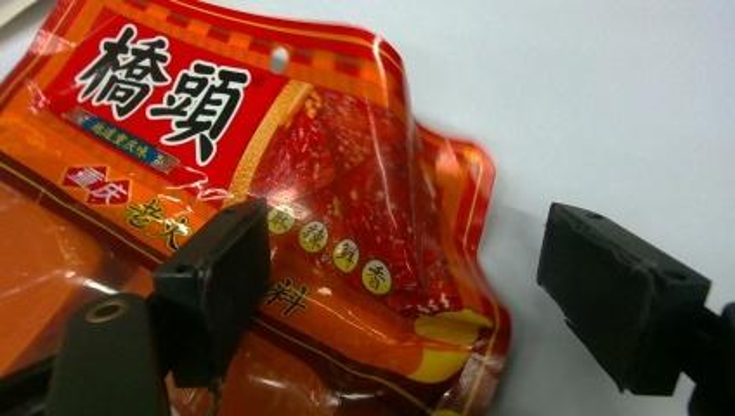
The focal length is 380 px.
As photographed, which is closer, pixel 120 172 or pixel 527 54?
pixel 120 172

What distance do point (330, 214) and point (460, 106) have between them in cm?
6.8

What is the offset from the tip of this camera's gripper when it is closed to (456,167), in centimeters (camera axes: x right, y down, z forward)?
(2.0, -1.9, 0.8)

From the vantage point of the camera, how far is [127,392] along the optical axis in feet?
0.152

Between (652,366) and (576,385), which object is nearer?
(652,366)

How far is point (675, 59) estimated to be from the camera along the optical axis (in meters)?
0.144

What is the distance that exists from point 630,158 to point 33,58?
21.0 cm

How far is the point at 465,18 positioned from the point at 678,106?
87 millimetres

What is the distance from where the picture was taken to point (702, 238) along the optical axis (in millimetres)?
109

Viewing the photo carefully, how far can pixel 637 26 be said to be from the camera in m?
0.154

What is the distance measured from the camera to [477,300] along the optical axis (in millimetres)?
97

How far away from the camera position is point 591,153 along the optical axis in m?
0.125

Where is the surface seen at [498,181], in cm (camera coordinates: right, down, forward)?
(4.2, -0.8, 12.1)

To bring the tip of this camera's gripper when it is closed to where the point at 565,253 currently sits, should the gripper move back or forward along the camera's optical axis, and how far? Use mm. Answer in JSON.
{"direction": "back", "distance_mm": 29}

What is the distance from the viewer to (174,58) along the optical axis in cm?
12.8

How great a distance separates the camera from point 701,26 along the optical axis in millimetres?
153

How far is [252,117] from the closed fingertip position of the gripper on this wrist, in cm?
5.6

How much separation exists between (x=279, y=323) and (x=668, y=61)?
170 millimetres

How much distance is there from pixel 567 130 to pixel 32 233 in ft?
0.539

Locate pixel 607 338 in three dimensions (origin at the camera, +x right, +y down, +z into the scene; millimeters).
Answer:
(47, 26, 74)

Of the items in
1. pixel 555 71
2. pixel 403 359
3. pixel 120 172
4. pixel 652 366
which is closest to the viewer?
pixel 652 366

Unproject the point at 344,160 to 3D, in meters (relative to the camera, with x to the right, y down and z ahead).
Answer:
(-0.006, -0.013, 0.104)

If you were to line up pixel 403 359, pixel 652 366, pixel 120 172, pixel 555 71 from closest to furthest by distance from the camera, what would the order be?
pixel 652 366
pixel 403 359
pixel 120 172
pixel 555 71

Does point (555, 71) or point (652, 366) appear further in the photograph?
point (555, 71)

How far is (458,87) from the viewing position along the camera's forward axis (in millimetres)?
141

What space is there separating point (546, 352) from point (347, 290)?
54 mm

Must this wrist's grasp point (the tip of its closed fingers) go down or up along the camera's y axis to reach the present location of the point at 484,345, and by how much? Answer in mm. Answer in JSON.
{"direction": "down", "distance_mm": 28}
